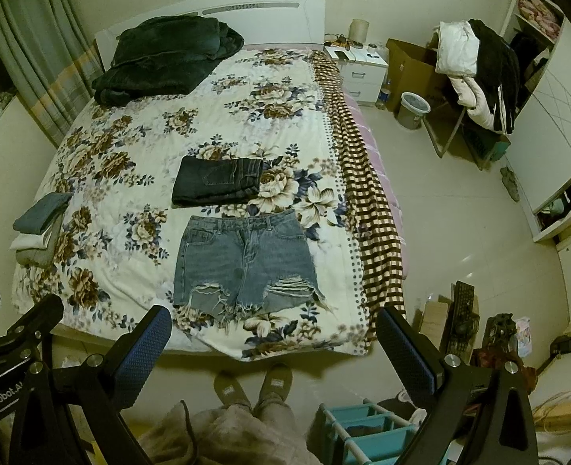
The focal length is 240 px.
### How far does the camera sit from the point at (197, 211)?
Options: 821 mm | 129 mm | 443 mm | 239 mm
821 mm

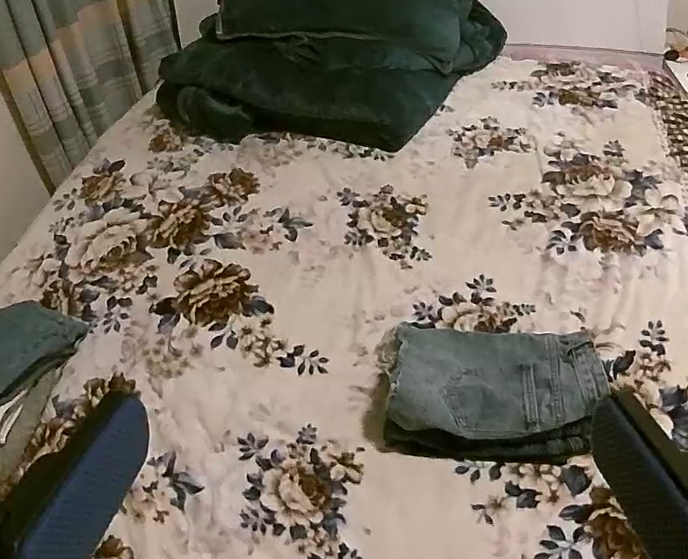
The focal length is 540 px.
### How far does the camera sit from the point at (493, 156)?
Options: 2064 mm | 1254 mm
1254 mm

